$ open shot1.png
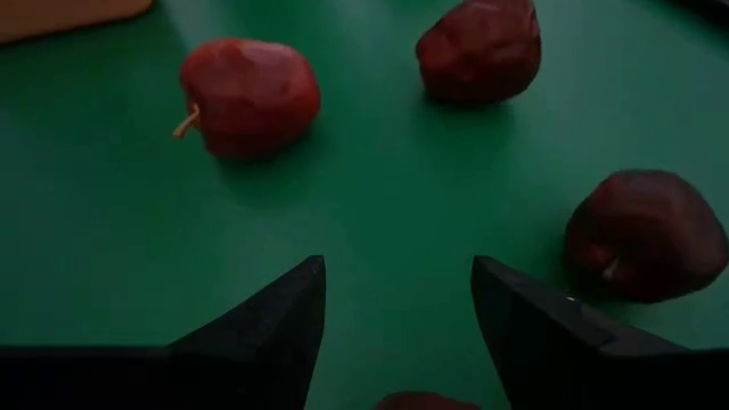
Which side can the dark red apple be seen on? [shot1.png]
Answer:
right
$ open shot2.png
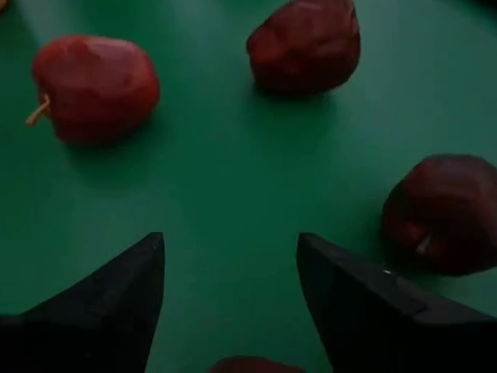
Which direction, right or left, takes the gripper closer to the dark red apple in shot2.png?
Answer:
right
